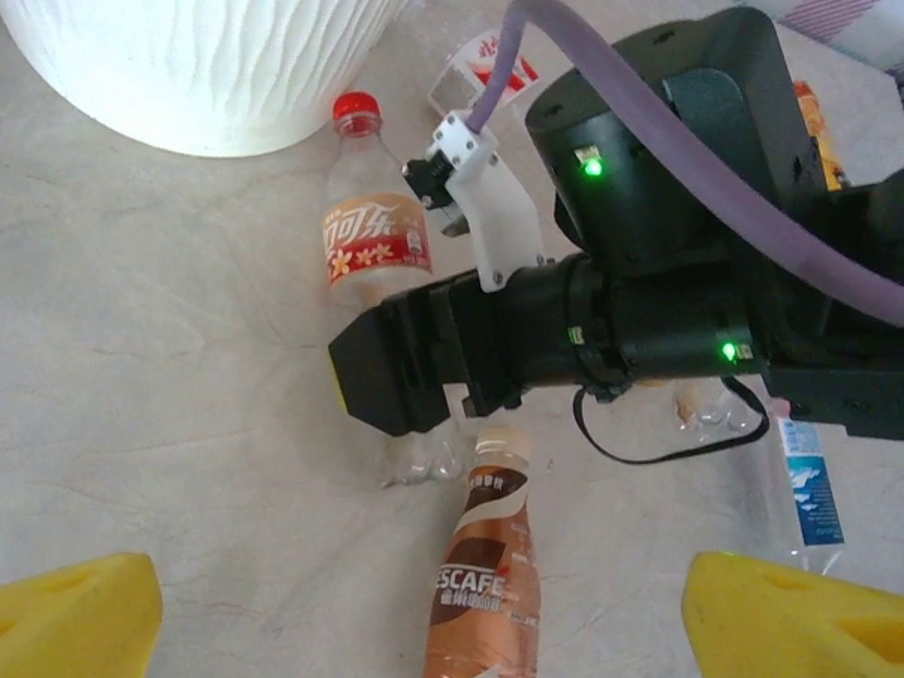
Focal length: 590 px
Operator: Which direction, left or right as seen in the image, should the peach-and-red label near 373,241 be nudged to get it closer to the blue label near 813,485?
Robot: right
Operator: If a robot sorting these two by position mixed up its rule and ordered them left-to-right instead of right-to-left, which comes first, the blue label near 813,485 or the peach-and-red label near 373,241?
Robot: the peach-and-red label
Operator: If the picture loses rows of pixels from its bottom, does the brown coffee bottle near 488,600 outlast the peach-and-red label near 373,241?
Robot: no
